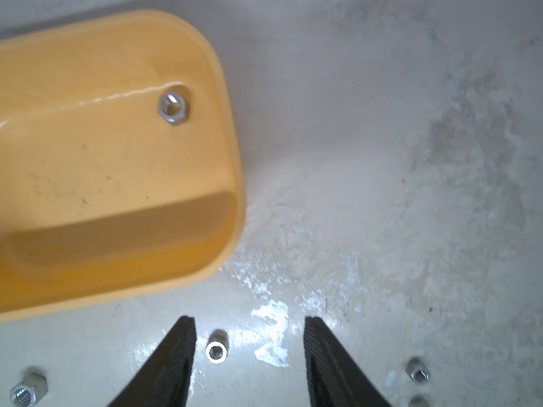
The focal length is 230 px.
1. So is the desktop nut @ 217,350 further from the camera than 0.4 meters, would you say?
No.
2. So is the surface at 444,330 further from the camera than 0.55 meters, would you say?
No.
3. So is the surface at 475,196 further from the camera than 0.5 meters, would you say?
No.
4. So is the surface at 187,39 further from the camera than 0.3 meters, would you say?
No.
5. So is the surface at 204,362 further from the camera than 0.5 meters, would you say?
No.
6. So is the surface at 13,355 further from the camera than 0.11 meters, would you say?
Yes.
